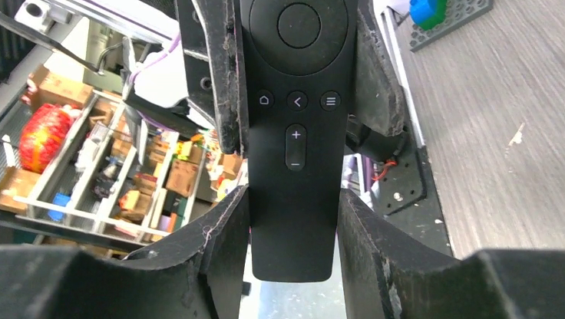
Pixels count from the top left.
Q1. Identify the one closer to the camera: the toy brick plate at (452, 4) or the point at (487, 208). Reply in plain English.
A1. The nearer one is the point at (487, 208).

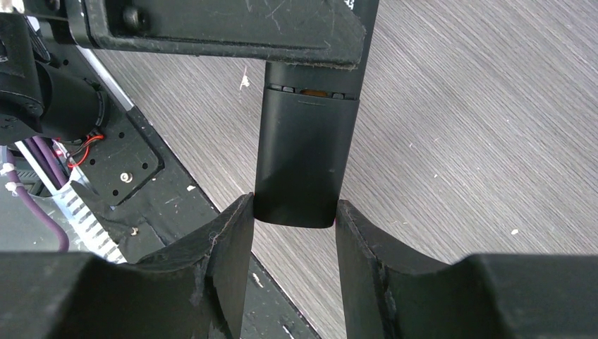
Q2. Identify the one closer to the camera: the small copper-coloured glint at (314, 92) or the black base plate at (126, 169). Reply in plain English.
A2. The nearer one is the small copper-coloured glint.

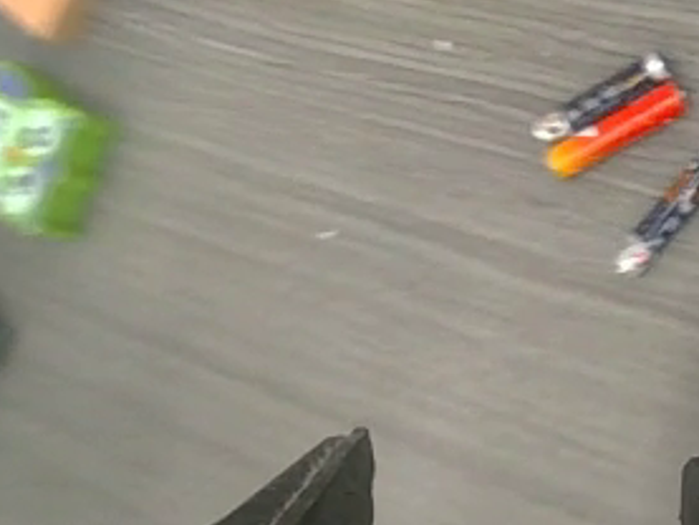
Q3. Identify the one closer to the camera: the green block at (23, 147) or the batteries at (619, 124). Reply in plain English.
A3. The nearer one is the batteries.

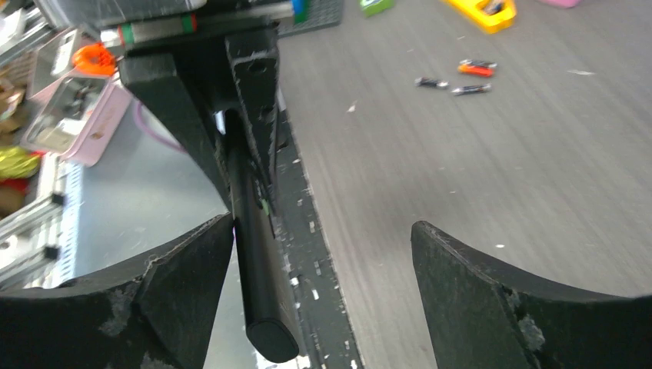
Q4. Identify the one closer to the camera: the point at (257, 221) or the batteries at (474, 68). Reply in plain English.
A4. The nearer one is the point at (257, 221).

